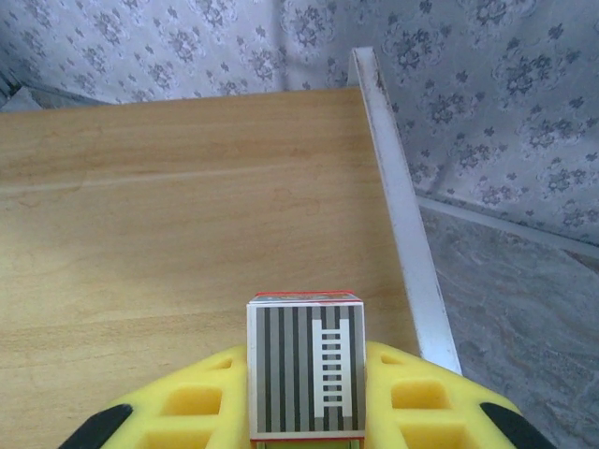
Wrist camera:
Quick one: depth of the grey striped toy at x=304, y=365?
a: 14.0 centimetres
b: 7.7 centimetres
b

Which is the more faraway one, the spot at pixel x=106, y=210 or the spot at pixel x=26, y=326?
a: the spot at pixel x=26, y=326
b: the spot at pixel x=106, y=210
b

If you measured from the camera, how much farther would the spot at pixel x=343, y=61 be than the spot at pixel x=268, y=227?
a: 5.6 centimetres
b: 2.6 centimetres
c: 25.8 centimetres
d: 12.0 centimetres
c

How distant is the spot at pixel x=106, y=210 from the grey striped toy at x=304, y=365?
a: 7.4 centimetres
b: 4.0 centimetres
c: 25.5 centimetres
d: 13.8 centimetres
d

